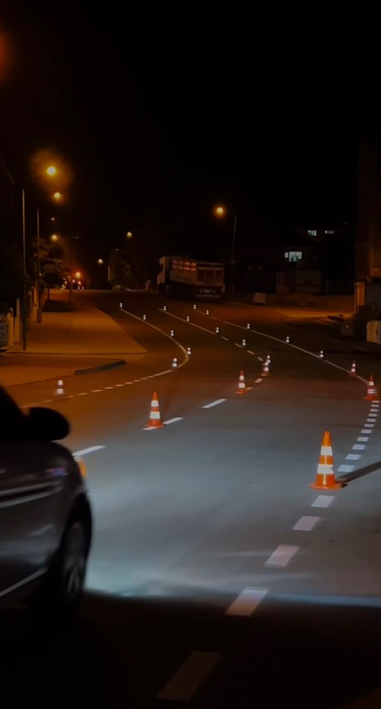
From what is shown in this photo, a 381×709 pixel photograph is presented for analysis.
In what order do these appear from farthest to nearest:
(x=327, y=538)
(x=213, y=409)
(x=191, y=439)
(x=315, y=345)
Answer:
(x=315, y=345)
(x=213, y=409)
(x=191, y=439)
(x=327, y=538)

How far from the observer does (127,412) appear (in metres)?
21.3

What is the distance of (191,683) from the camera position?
216 inches

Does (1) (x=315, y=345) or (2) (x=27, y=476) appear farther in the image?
(1) (x=315, y=345)

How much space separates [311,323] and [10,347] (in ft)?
93.6

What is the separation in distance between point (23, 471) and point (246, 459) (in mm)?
9453

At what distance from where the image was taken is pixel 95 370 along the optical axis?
35307mm

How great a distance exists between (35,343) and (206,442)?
33137mm

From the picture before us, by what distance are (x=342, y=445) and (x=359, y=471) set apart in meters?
2.83

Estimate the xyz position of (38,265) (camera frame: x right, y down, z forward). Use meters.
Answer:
(-8.22, -4.79, 58.03)

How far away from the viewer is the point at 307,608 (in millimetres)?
6986

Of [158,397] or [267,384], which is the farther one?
[267,384]

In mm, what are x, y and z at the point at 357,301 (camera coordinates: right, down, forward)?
(11728, -3738, 75409)

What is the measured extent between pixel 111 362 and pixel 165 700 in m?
33.5

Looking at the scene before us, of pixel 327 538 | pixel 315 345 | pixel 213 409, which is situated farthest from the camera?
pixel 315 345

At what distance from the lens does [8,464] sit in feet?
17.6

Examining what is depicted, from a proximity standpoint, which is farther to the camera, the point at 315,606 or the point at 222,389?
the point at 222,389

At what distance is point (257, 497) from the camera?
11620 millimetres

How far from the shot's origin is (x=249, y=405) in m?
23.6

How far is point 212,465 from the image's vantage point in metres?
14.2

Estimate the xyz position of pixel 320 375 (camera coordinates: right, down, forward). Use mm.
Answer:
(4111, 665, 33868)

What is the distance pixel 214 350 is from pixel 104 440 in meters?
30.7

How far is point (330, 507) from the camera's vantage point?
11.1m
